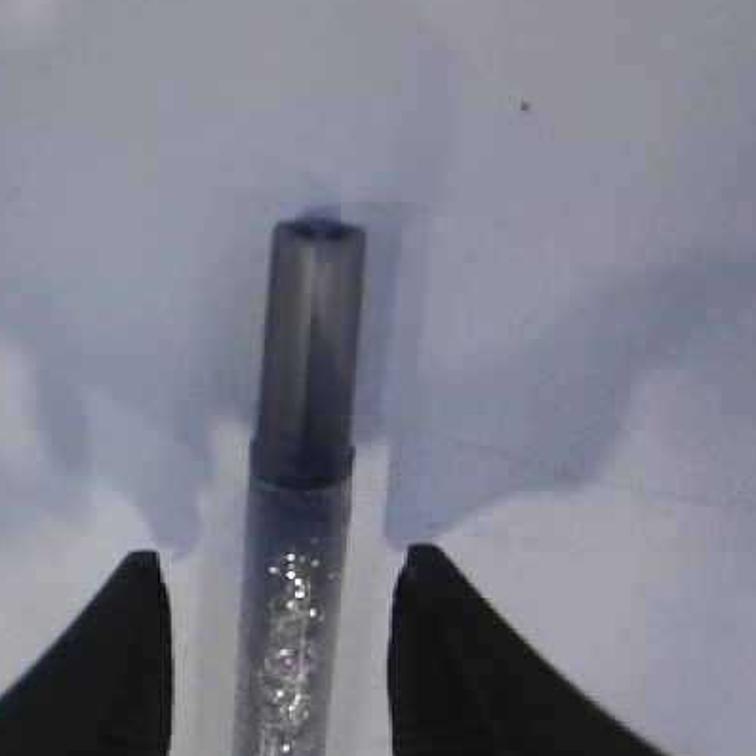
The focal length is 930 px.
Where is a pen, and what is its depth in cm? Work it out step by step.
Location: (299, 608)
Endpoints: (246, 542), (345, 549)
Size in the image = √((345 − 246)² + (549 − 542)²) = 99 px
Actual size ≈ 1.4 cm
Depth = focal length × actual size / size in the image = 930 × 1.4 / 99 = 13.2 cm
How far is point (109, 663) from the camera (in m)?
0.09
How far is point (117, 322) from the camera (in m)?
0.13
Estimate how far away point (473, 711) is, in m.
0.08
